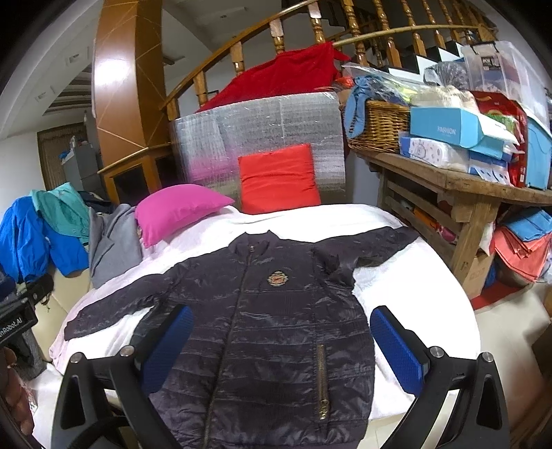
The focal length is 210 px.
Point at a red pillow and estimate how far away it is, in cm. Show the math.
Location: (276, 180)
Edge pixels: (241, 186), (314, 173)
Size in the image = √((314 - 241)² + (186 - 173)²) = 74 px
Real size ≈ 39.1 cm
Depth = focal length × real size / size in the image = 210 × 39.1 / 74 = 111.0 cm
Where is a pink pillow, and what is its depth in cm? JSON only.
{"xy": [173, 208], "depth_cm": 73.7}
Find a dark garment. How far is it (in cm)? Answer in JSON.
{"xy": [275, 365], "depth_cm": 31.6}
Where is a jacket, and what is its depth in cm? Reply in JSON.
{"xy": [114, 245], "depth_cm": 72.0}
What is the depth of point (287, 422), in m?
0.219
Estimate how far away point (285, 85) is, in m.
0.934
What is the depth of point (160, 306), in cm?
45.9
